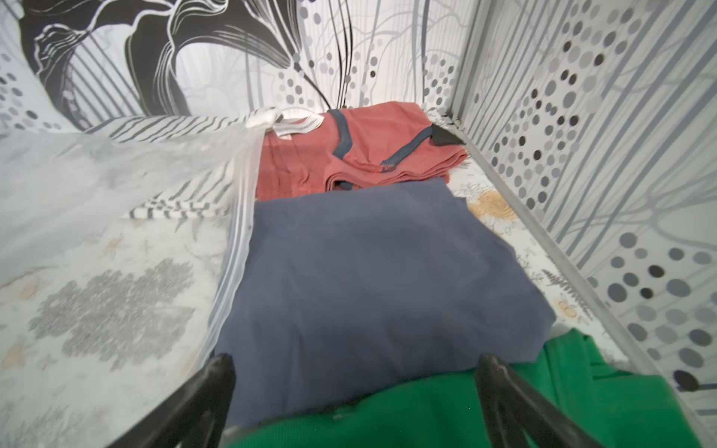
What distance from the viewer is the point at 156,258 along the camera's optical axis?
9.51 inches

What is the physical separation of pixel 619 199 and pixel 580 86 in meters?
0.122

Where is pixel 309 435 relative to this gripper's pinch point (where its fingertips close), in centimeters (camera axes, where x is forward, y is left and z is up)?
(4.4, 2.6, -5.9)

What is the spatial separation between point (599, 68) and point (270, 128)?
375 mm

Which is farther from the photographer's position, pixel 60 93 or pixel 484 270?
pixel 60 93

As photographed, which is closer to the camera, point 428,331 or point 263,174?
point 428,331

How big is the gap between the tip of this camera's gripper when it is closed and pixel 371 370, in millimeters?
76

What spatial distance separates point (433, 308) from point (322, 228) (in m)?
0.112

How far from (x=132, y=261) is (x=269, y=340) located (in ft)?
0.576

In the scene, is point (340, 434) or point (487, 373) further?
point (340, 434)

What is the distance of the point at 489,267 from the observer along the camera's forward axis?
0.643 ft

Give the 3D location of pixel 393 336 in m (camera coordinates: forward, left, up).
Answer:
(0.170, -0.026, -0.071)

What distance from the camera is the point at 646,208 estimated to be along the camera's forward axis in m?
0.229

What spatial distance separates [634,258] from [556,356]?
160mm

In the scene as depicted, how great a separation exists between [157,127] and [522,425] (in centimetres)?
52.8

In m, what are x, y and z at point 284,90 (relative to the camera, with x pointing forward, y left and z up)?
(0.432, 0.122, 0.214)

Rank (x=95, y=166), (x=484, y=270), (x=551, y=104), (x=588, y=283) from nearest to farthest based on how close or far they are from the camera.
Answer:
(x=484, y=270) → (x=588, y=283) → (x=551, y=104) → (x=95, y=166)

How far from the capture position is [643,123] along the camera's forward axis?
225 mm

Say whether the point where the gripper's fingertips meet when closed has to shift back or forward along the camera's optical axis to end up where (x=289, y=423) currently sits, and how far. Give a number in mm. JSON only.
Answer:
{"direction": "forward", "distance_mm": 49}

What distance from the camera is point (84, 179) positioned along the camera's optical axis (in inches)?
12.43

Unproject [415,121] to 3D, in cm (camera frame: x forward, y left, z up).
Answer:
(35.1, -8.5, 13.3)

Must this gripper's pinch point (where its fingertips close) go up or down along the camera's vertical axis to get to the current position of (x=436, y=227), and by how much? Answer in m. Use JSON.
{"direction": "up", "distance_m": 0.048}

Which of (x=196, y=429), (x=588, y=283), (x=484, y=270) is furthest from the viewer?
(x=588, y=283)

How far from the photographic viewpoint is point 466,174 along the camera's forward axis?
330 mm

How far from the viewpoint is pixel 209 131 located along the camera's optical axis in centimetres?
38.8

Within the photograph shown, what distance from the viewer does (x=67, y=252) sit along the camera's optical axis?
0.802 feet

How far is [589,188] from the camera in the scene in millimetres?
277
